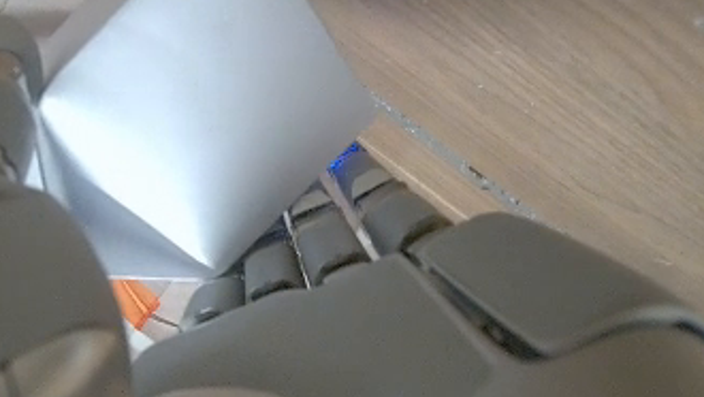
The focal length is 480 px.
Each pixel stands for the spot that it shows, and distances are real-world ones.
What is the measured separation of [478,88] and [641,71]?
7.3 centimetres

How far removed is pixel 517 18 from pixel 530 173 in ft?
0.409

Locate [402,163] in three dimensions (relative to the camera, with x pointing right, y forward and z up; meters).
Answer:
(0.037, 0.415, 0.028)

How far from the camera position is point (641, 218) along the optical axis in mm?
267

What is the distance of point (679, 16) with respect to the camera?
15.2 centimetres

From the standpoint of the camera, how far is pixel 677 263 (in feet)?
0.945

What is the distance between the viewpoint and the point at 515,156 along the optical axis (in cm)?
28.4

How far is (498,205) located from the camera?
0.367 metres

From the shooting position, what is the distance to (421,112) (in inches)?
11.87

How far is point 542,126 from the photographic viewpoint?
9.52 inches

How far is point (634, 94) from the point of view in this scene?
0.190 meters

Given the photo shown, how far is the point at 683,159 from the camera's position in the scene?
208 mm

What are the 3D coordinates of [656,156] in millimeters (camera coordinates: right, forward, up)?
(116, 216, 16)

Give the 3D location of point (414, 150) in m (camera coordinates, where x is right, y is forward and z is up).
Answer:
(0.042, 0.366, 0.033)
